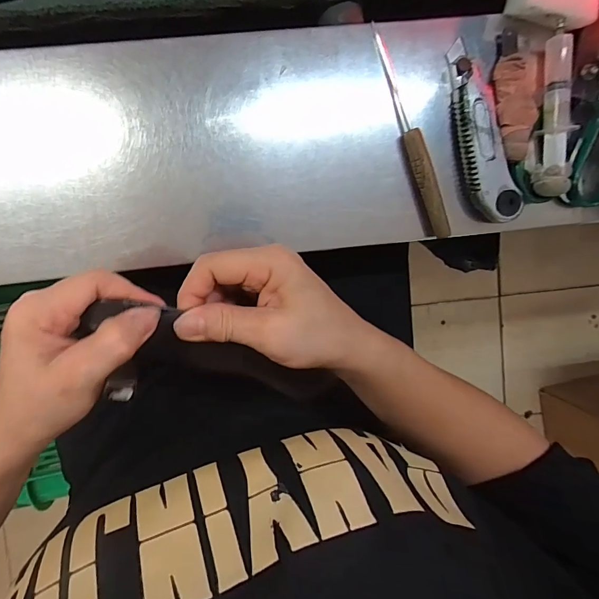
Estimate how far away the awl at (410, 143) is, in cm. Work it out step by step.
Edge pixels: (378, 28), (441, 238)
Physical size parallel to the image plane ≈ 19.7 cm
Size in the image = sqrt((441 - 378)^2 + (238 - 28)^2) = 219 px
Focal length ≈ 380 px
Depth = focal length * physical size / size in the image = 380 * 19.7 / 219 = 34.2 cm
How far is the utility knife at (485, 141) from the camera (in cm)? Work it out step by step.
Edge pixels: (451, 45), (502, 223)
Physical size parallel to the image plane ≈ 16.6 cm
Size in the image = sqrt((502 - 451)^2 + (223 - 45)^2) = 185 px
Depth = focal length * physical size / size in the image = 380 * 16.6 / 185 = 34.1 cm
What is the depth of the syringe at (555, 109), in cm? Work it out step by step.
Edge pixels: (561, 20), (550, 198)
Physical size parallel to the image plane ≈ 15.6 cm
Size in the image = sqrt((561 - 550)^2 + (198 - 20)^2) = 178 px
Depth = focal length * physical size / size in the image = 380 * 15.6 / 178 = 33.3 cm
